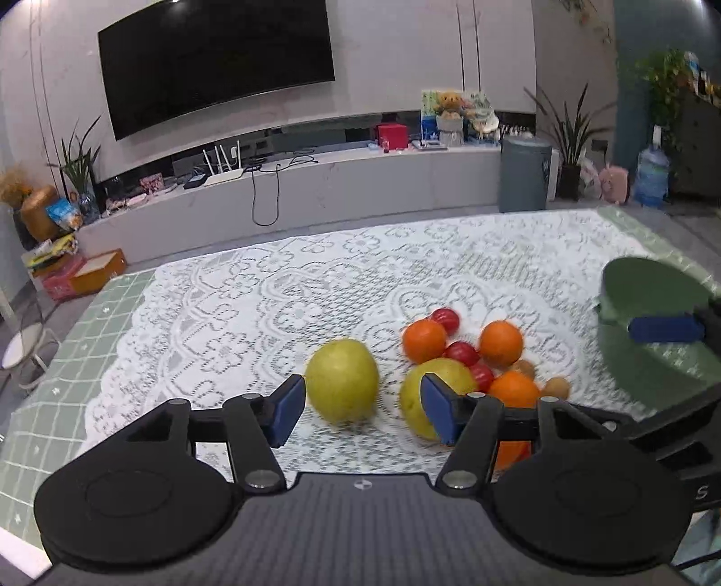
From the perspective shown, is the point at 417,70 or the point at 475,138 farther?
the point at 475,138

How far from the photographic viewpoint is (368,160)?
58.20 inches

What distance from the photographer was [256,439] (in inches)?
3.01

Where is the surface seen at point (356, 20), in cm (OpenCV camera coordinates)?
(-2.8, -139.4, 124.3)

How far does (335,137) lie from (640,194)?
2.124m

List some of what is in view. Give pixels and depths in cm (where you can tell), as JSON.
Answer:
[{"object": "white lace cloth", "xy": [271, 293]}, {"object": "green checked strip", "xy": [90, 325], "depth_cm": 43.7}]

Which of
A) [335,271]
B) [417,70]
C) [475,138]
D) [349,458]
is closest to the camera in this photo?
[349,458]

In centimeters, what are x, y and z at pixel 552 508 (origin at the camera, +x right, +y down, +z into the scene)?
(3.5, 3.8, 4.5)

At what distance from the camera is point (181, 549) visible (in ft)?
0.121

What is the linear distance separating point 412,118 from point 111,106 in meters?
1.673

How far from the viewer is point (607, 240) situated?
0.490 meters

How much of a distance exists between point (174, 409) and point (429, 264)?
0.423m

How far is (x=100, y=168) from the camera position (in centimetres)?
145.0

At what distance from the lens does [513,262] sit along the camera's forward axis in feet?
1.498

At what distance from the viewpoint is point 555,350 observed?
0.312 m

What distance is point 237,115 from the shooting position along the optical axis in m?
1.465

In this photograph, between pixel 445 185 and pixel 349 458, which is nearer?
pixel 349 458

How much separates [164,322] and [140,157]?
66.17 inches
